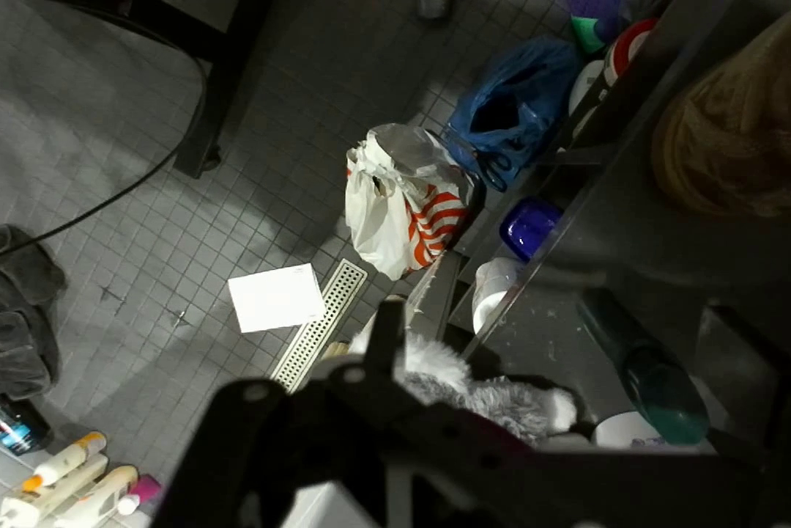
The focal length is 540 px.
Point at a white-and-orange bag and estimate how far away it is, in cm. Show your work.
Pixel: (406, 210)
Opposite edges: (352, 242), (446, 152)
Span in the image = √((446 - 352)² + (242 - 152)²) = 130 px
Actual span ≈ 28.0 cm
Distance = focal length × actual span / span in the image = 540 × 28.0 / 130 = 116.3 cm
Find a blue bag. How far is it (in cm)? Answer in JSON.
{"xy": [507, 114], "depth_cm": 101.5}
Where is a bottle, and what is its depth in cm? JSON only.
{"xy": [88, 446], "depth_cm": 134.8}
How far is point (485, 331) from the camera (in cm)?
36.7
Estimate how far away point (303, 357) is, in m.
1.300
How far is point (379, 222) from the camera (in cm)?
114.9
